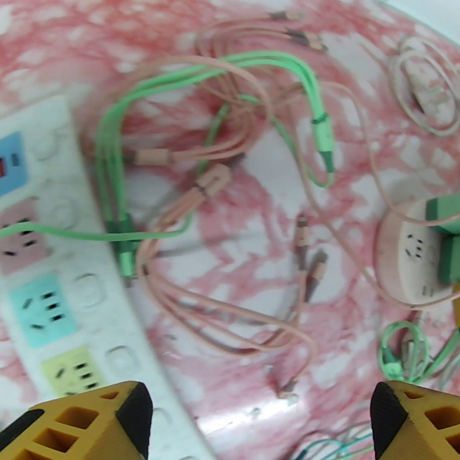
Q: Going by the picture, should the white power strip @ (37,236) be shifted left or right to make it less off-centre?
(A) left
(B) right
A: (B) right
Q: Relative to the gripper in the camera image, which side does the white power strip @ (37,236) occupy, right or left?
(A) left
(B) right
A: (A) left
